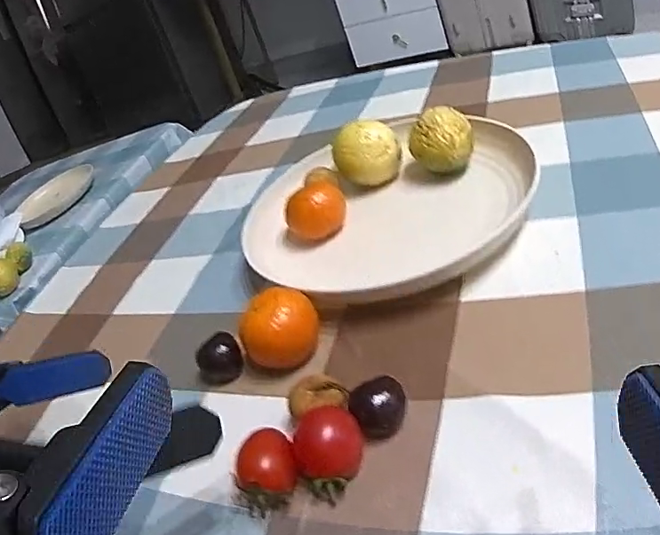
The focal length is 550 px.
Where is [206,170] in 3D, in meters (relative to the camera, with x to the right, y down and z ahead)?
(-0.132, -0.100, 0.561)

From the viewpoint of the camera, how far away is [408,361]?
0.262 m

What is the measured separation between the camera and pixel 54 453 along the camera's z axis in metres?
0.083

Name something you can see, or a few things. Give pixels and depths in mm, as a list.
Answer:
- cream plate [441,228]: 331 mm
- small plate [55,194]: 977 mm

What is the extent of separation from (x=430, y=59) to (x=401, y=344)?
174.7 cm

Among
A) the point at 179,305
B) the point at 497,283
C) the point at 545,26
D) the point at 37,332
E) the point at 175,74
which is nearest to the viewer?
the point at 497,283

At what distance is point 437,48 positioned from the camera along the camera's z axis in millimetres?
1754

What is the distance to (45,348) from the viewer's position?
394 millimetres

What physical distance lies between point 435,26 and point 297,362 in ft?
5.598

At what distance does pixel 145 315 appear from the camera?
37.9cm

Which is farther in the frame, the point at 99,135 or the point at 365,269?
the point at 99,135

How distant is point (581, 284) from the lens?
0.842 feet

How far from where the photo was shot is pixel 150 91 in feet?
7.094

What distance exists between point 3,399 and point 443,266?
8.67 inches

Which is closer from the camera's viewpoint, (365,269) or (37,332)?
(365,269)

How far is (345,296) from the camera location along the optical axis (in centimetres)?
28.0

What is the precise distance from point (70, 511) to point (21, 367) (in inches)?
7.31

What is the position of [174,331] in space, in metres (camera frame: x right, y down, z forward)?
(-0.103, 0.043, 0.350)
